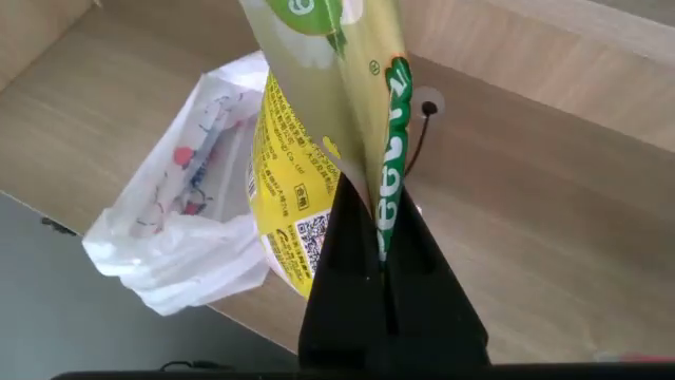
Q1. How far does the camera sit from the point at (461, 270)? Answer in cm. Answer in a sentence.
A1. The point at (461, 270) appears at a camera distance of 45.0 cm.

